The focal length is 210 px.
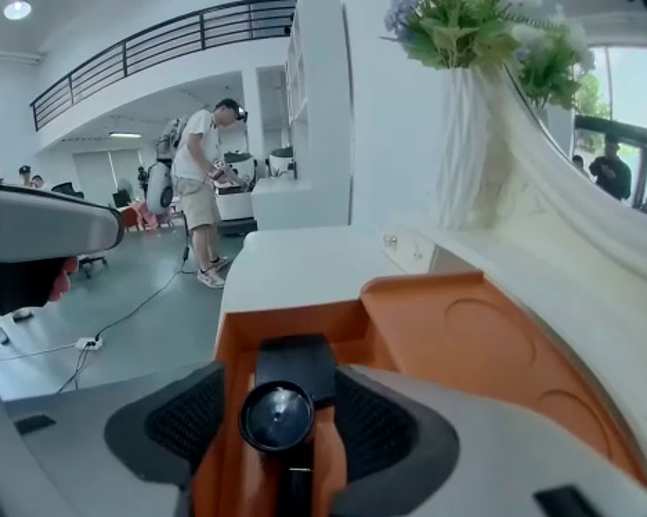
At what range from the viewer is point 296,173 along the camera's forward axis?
1.765 metres

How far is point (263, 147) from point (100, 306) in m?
2.845

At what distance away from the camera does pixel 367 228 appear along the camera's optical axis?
1.794 feet

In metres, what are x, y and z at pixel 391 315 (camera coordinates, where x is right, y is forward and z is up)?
(0.055, 0.163, -0.045)

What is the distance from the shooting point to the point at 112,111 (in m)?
2.009

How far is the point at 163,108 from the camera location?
2.742 metres

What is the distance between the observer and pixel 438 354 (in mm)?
130

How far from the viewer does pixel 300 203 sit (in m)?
1.238

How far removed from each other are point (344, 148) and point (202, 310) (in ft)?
4.753

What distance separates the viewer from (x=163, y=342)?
1028mm

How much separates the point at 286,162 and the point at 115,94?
129.72 inches

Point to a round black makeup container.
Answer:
[279,418]

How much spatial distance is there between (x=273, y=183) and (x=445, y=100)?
59.29 inches

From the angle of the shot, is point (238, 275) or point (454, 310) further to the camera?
point (238, 275)

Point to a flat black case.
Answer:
(296, 365)

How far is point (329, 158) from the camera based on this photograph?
115.1 centimetres

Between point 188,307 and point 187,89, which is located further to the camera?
point 187,89

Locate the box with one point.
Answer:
(491,349)

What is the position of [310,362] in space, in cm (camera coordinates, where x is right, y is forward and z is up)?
(-0.9, 16.6, -8.8)

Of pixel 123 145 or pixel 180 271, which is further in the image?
pixel 123 145
